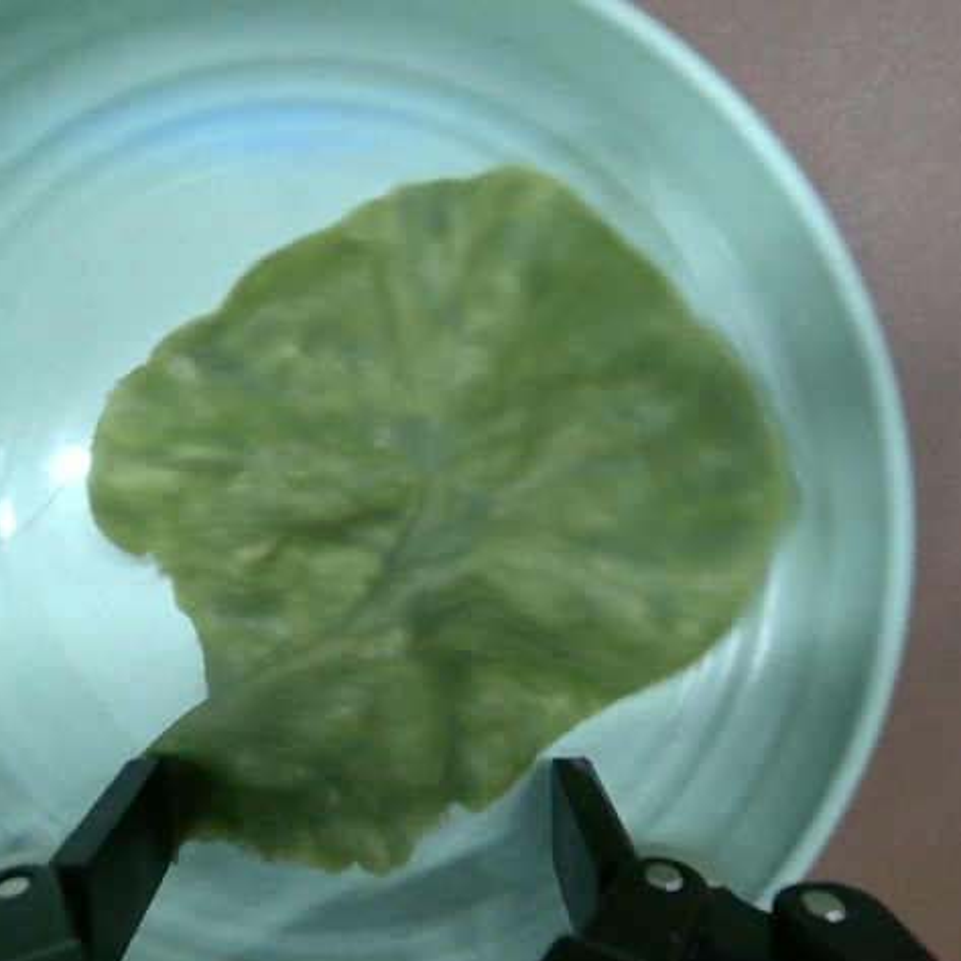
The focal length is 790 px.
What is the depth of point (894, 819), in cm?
15.4
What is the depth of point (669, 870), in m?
0.11
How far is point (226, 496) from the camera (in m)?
0.15
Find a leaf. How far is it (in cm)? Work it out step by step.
Position in the image: (454, 486)
Edges: (204, 651), (690, 311)
Apparent size = √((690 - 204)² + (651 - 311)²) = 593 px
True size ≈ 11.2 cm
Depth = focal length · true size / apparent size = 790 · 11.2 / 593 = 14.9 cm
